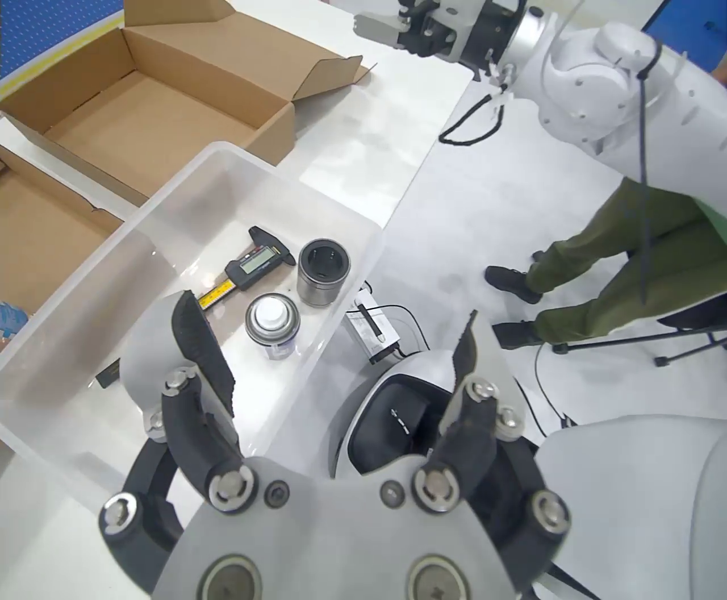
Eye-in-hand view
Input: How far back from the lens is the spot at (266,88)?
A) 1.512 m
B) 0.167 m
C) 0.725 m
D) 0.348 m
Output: D) 0.348 m
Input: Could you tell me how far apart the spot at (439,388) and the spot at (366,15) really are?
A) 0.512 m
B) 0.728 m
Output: B) 0.728 m
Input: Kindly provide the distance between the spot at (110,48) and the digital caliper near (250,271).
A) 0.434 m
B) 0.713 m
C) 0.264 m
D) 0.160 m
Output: A) 0.434 m
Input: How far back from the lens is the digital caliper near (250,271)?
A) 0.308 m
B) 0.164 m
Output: A) 0.308 m
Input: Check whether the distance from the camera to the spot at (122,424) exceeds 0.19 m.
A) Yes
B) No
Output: A) Yes
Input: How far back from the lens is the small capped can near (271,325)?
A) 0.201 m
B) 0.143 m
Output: A) 0.201 m
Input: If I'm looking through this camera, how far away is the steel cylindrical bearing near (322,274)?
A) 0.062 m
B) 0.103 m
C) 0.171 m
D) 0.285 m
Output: D) 0.285 m
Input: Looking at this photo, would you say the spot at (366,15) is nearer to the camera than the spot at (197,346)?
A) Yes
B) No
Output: B) No
